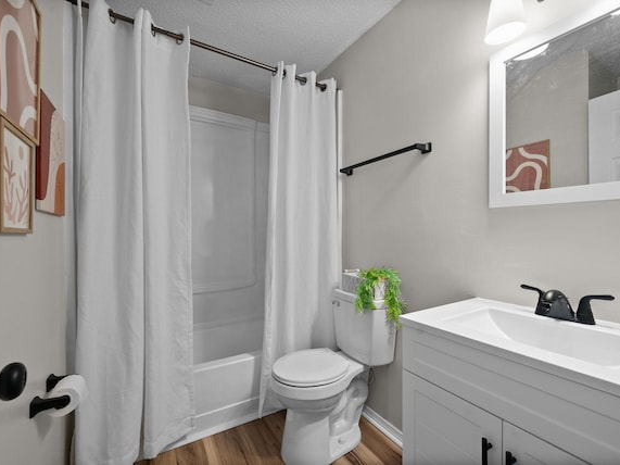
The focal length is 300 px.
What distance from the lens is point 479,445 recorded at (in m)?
0.83

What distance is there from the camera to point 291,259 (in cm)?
191

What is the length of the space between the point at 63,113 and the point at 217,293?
1620 mm

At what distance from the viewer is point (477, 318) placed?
1087 mm

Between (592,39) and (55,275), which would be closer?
(592,39)

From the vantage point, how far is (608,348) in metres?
0.83

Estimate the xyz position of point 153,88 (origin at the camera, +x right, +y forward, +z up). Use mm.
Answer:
(-799, 1549, 737)

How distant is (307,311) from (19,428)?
141cm

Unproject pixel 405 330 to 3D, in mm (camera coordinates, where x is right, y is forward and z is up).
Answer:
(336, 1044, -344)

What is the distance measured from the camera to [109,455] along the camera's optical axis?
1415 mm

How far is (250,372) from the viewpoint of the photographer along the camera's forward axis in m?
1.85

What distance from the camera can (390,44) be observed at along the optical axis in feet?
5.67

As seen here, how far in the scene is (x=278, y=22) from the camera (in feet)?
5.88

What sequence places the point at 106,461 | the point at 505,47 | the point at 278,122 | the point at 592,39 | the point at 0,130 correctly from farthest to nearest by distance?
the point at 278,122 → the point at 106,461 → the point at 505,47 → the point at 592,39 → the point at 0,130

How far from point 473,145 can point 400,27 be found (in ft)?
2.84

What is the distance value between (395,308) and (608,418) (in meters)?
0.97

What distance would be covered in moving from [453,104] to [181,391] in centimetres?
198

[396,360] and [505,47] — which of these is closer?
[505,47]

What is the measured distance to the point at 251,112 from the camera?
8.71 ft

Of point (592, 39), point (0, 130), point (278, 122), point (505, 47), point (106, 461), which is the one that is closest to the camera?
point (0, 130)

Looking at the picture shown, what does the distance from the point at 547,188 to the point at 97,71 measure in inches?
77.0

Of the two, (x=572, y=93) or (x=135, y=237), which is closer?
(x=572, y=93)

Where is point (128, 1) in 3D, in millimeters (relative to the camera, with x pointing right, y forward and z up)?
(-987, 1652, 1258)
